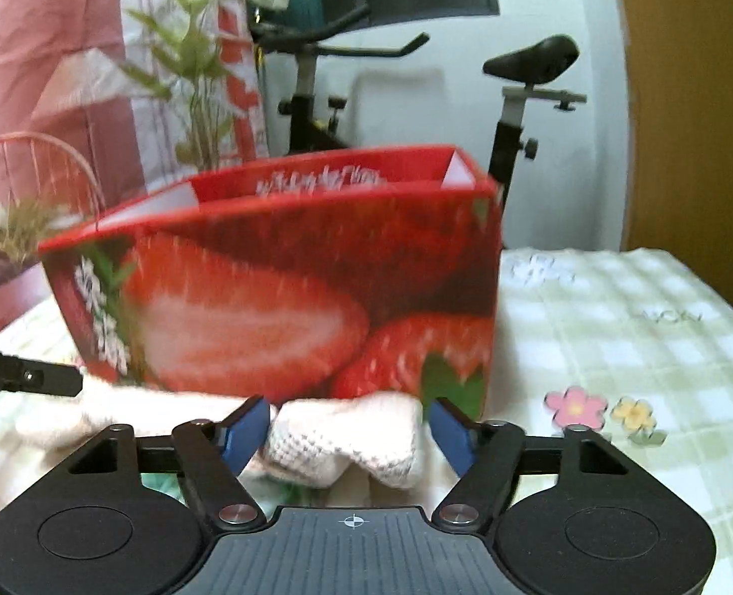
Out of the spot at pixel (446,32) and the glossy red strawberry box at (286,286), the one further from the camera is the spot at pixel (446,32).
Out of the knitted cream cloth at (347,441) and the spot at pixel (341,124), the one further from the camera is the spot at pixel (341,124).
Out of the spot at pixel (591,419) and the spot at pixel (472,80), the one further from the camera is the spot at pixel (472,80).
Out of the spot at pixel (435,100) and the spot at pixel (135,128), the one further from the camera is the spot at pixel (435,100).
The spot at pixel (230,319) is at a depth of 18.7 cm.
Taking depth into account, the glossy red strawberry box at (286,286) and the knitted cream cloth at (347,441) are 8.3 cm apart.
